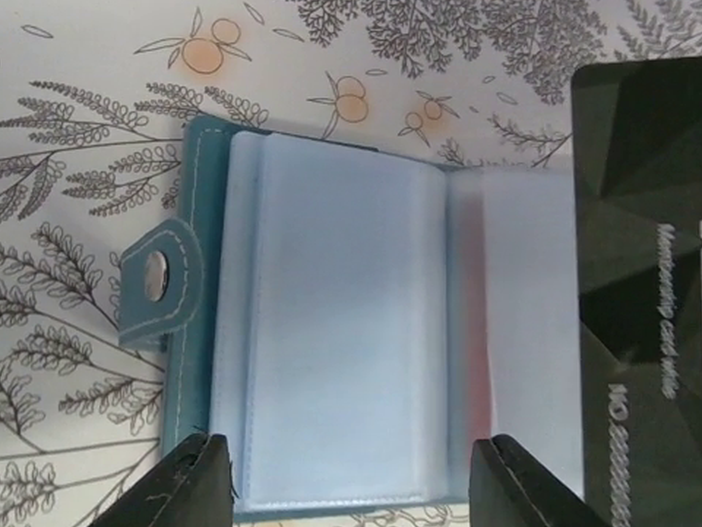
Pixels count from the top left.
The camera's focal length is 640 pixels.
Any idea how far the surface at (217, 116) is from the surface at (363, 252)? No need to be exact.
about 6 cm
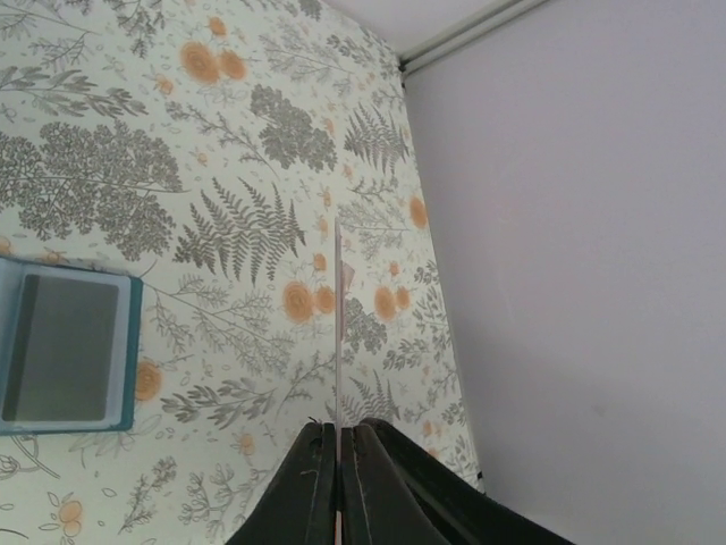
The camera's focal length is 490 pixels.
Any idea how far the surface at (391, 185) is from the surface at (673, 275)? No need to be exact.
about 36 cm
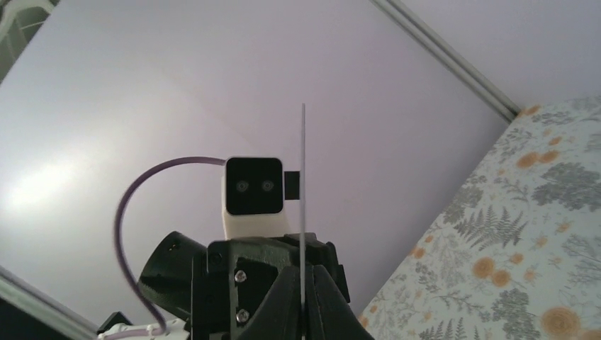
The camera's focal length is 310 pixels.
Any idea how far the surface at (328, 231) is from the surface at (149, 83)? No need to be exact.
about 53 cm
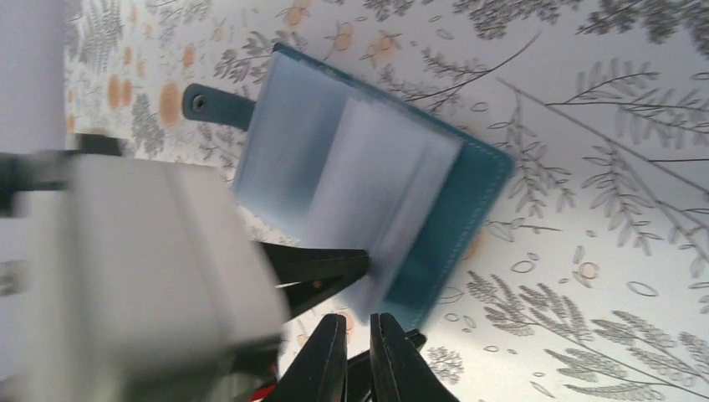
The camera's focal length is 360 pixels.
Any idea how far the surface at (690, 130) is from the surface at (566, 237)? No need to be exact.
about 5 cm
